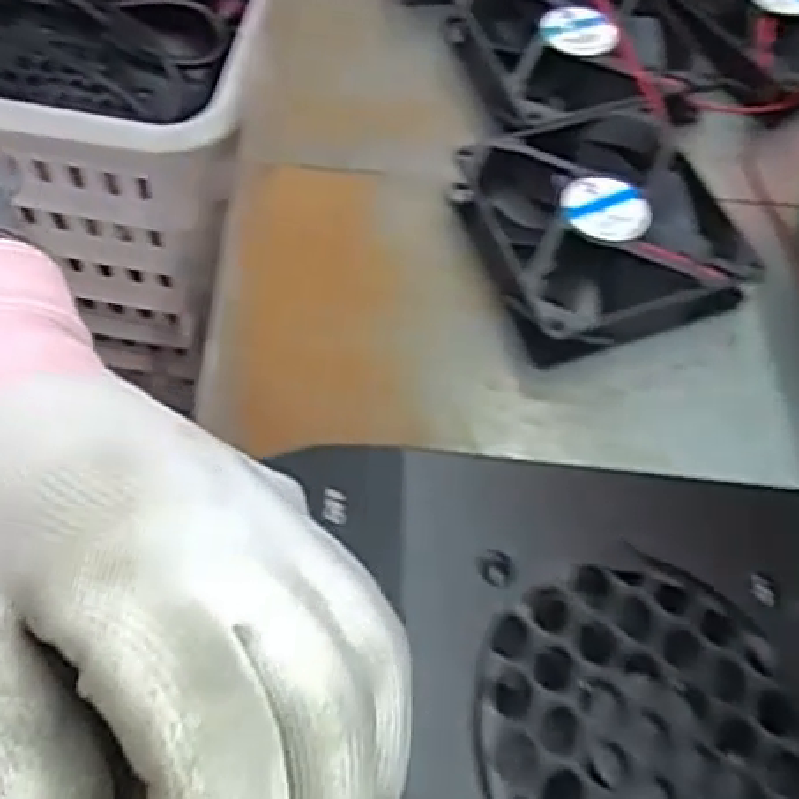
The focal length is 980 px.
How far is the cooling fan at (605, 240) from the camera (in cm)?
38.6
